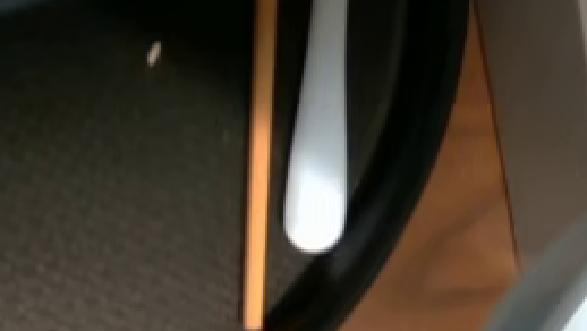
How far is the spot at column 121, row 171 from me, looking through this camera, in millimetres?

From the lens, the spot at column 121, row 171 is about 244 millimetres away.

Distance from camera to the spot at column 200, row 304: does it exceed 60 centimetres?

No.

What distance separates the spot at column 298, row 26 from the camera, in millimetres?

Relative to the camera, the spot at column 298, row 26 sits at a depth of 258 millimetres.

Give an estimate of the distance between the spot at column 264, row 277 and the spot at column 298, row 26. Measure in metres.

The straight-line distance between the spot at column 264, row 277 and the spot at column 298, row 26 is 0.086 metres.

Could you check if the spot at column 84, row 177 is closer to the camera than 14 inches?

Yes.

